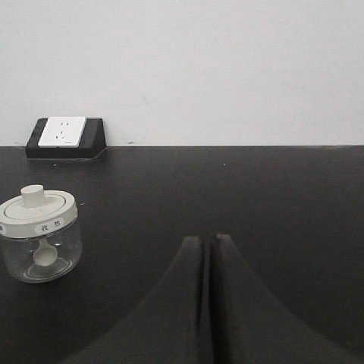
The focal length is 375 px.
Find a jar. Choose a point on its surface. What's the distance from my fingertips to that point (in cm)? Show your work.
Where the fingertips would meet: at (207, 263), depth ≈ 12.0 cm
Jar: at (38, 235), depth ≈ 37.8 cm
Ahead = object depth − fingertip depth = 37.8 − 12.0 = 25.8 cm
Right of the fingertips ≈ -16.8 cm
Down from the fingertips ≈ 3.6 cm
Straight-line distance = √(ahead² + right² + down²) = √(25.8² + (-16.8)² + 3.6²) = 31.0 cm
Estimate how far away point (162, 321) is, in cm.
7.3
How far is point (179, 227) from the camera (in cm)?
52.8
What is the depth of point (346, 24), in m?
0.763
